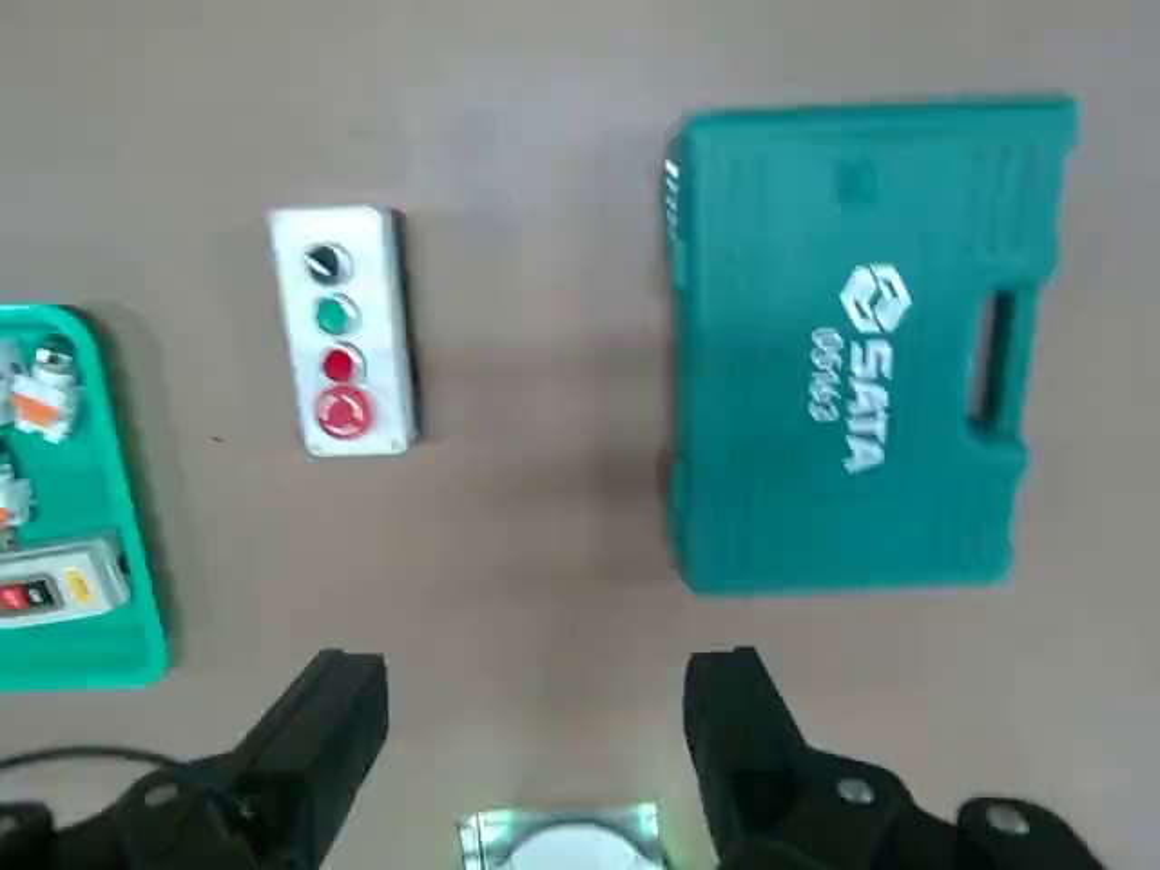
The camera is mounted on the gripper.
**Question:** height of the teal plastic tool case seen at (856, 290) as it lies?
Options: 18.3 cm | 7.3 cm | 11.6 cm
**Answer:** 7.3 cm

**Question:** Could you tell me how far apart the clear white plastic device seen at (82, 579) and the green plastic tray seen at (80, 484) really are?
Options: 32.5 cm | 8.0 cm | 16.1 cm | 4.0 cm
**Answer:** 8.0 cm

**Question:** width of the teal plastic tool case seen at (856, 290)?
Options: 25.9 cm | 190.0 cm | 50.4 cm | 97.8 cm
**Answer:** 25.9 cm

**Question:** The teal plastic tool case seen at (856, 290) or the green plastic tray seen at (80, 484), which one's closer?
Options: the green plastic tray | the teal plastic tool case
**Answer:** the teal plastic tool case

